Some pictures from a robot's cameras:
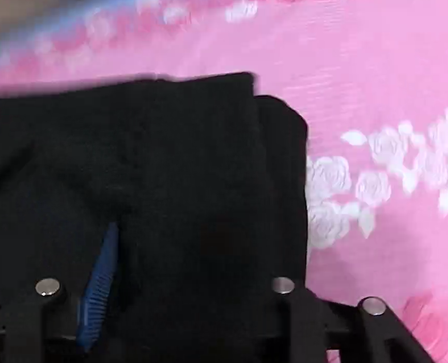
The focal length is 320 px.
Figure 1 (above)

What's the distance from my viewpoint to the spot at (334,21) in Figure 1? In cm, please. 25 centimeters
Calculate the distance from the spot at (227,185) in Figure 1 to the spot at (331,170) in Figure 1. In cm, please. 6 centimeters
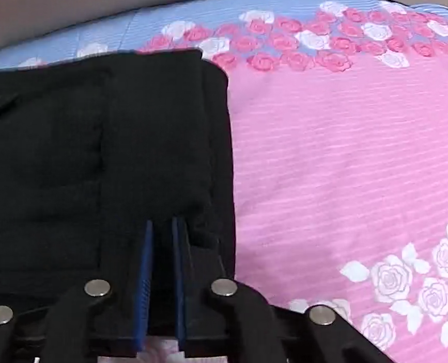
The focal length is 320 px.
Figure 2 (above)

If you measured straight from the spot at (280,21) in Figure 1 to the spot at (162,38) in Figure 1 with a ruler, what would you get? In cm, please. 12 centimeters
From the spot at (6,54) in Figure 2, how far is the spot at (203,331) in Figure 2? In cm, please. 47 centimeters
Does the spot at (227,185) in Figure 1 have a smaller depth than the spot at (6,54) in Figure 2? yes
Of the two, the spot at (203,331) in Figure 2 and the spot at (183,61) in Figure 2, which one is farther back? the spot at (183,61) in Figure 2
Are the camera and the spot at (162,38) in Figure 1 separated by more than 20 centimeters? yes
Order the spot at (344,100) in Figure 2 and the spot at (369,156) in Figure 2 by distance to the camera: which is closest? the spot at (369,156) in Figure 2
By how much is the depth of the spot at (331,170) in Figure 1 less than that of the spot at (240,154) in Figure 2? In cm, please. 4 centimeters
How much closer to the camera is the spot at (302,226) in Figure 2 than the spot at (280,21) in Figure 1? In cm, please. 10 centimeters
